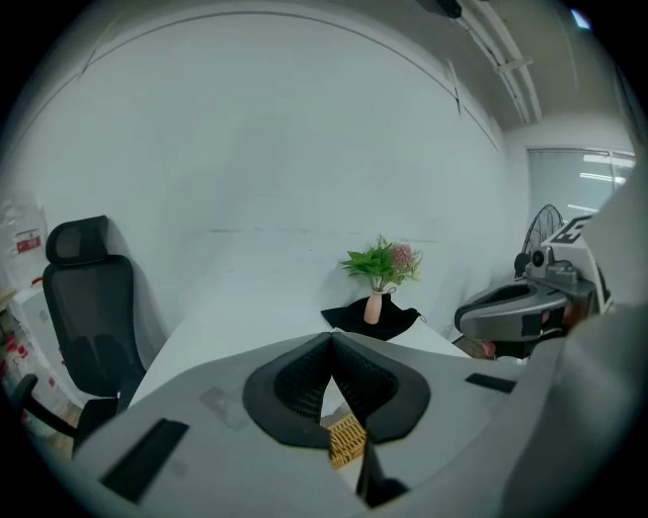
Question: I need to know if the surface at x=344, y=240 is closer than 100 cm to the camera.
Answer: yes

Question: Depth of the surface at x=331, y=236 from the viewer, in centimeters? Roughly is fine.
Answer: roughly 53 cm

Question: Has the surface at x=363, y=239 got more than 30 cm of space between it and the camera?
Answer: yes

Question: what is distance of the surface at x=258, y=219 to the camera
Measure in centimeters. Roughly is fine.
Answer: roughly 44 cm

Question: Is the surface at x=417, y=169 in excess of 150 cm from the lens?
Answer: no

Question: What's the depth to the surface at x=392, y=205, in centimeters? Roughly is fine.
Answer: roughly 58 cm

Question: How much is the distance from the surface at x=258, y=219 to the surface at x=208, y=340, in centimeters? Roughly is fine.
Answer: roughly 39 cm

